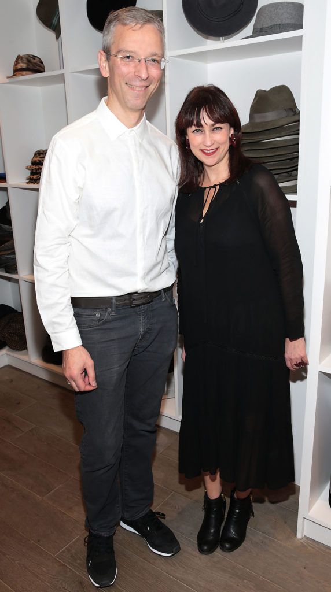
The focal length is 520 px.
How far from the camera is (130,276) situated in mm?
1621

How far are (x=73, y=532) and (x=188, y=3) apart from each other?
85.8 inches

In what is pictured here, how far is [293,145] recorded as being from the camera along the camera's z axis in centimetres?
193

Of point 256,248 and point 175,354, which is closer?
point 256,248

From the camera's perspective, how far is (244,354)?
1.71 m

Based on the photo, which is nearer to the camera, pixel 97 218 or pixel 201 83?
pixel 97 218

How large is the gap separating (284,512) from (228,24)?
2002 mm

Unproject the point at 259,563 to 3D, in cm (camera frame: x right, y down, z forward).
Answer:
(34, 97, 187)

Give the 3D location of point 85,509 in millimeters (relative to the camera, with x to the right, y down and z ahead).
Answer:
(-317, 850, 2055)

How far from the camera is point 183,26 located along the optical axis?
2.21m

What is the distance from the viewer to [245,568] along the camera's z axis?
1857 millimetres

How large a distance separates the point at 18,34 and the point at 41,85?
31cm

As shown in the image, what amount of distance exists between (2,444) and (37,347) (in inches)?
32.6

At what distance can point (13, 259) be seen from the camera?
11.2 feet

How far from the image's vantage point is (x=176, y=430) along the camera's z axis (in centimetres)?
273

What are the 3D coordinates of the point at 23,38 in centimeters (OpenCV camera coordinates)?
(-85, -155, 309)

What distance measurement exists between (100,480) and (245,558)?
635mm

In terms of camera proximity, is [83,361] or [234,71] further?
[234,71]

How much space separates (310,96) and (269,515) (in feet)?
5.40

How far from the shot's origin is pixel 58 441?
2.68 m

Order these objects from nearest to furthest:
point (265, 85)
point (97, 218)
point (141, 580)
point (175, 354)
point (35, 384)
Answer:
point (97, 218) → point (141, 580) → point (265, 85) → point (175, 354) → point (35, 384)

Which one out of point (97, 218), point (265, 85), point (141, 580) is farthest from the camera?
point (265, 85)

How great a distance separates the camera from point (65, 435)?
2.74m
